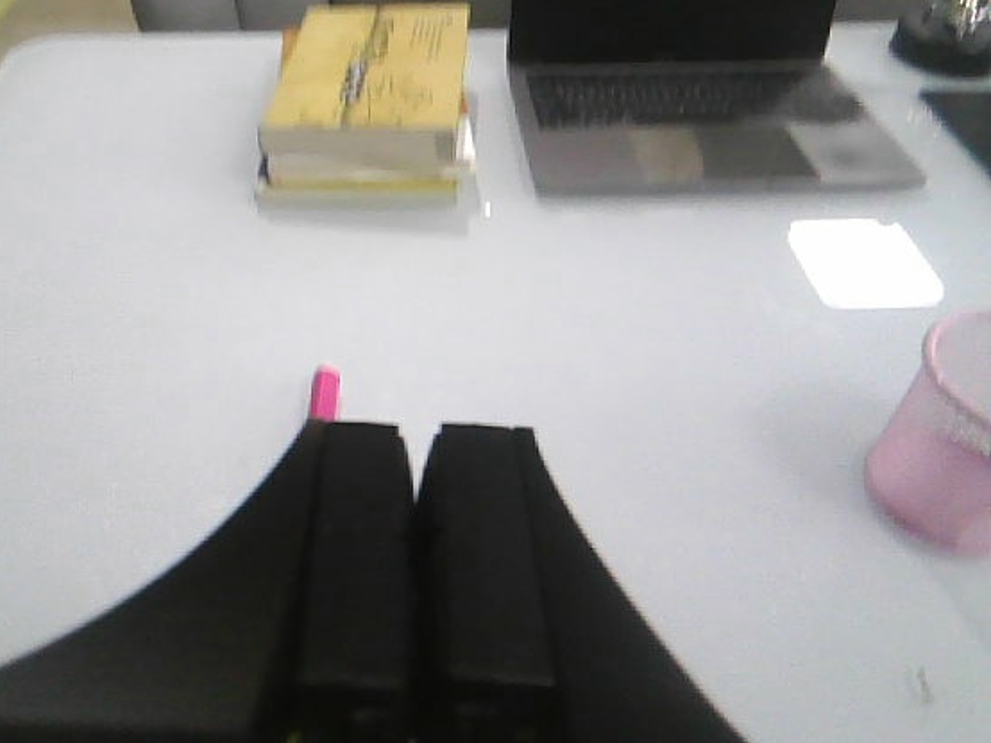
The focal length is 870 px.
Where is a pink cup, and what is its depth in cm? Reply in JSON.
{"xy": [929, 462], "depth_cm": 42.1}
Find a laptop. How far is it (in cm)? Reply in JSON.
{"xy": [671, 18], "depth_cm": 79.7}
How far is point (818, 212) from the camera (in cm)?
65.2
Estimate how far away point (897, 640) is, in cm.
40.9
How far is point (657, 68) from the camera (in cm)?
80.4
